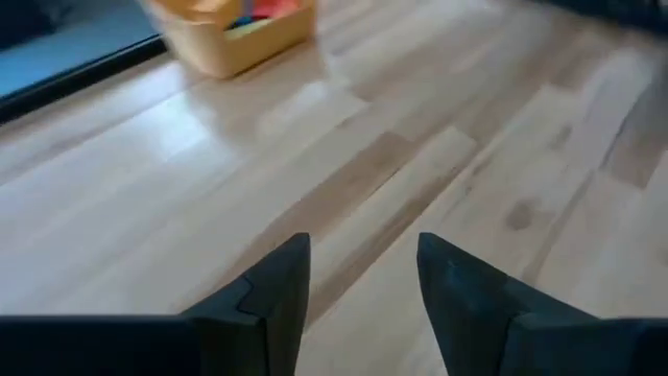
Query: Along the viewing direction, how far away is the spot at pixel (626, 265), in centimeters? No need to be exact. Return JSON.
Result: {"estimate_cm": 28}
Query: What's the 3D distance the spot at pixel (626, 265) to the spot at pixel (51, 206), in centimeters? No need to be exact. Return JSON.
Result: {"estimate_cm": 51}
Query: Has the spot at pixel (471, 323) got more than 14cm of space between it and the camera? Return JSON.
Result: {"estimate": false}
